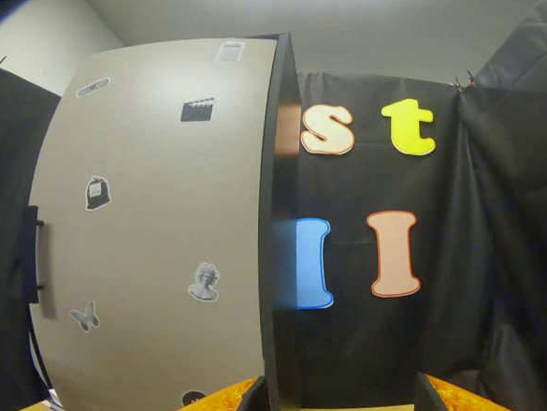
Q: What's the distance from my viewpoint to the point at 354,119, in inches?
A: Roughly 37.5 in from the viewpoint.
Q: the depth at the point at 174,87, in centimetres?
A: About 40.6 cm.
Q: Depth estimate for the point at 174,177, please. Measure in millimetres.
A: Roughly 378 mm.
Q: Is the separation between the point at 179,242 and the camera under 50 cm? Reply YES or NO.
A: YES
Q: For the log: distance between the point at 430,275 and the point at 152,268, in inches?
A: About 30.7 in, straight-line.
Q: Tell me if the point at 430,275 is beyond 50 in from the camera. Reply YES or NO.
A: NO
